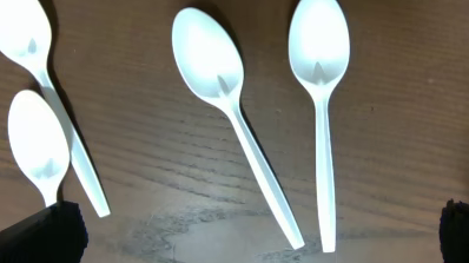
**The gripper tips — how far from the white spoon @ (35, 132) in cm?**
20

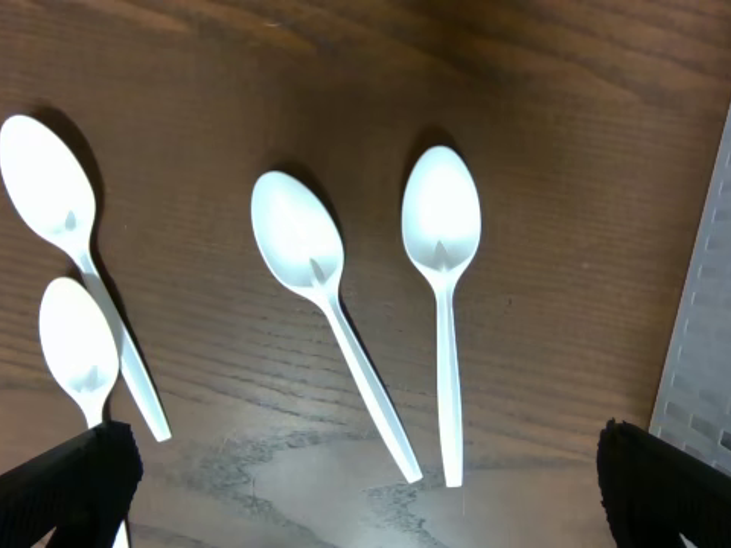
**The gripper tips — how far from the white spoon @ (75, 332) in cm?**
20

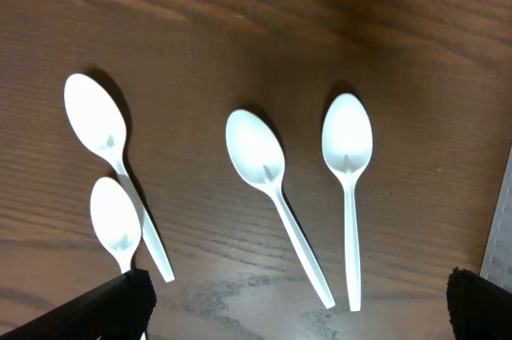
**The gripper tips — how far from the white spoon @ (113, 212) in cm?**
20

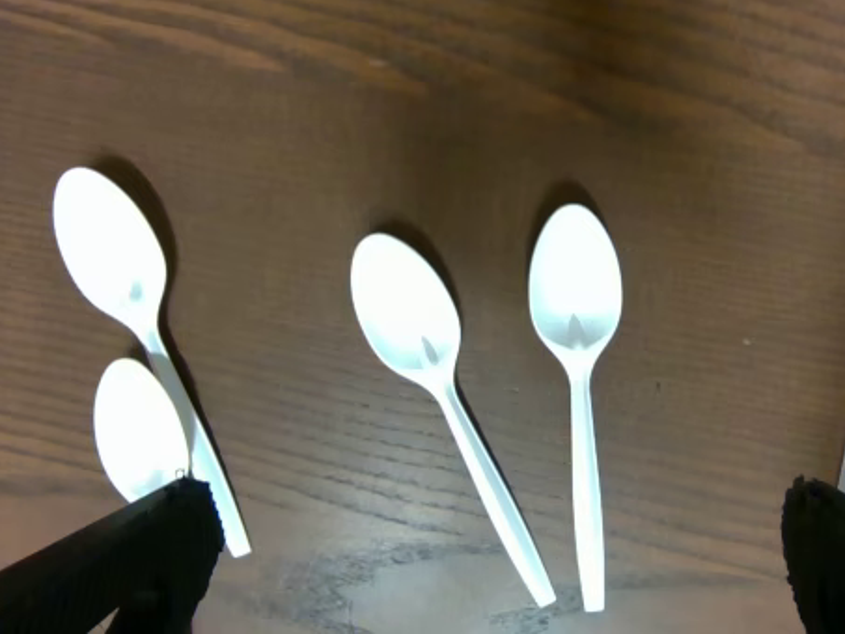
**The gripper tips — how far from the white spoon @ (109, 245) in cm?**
22

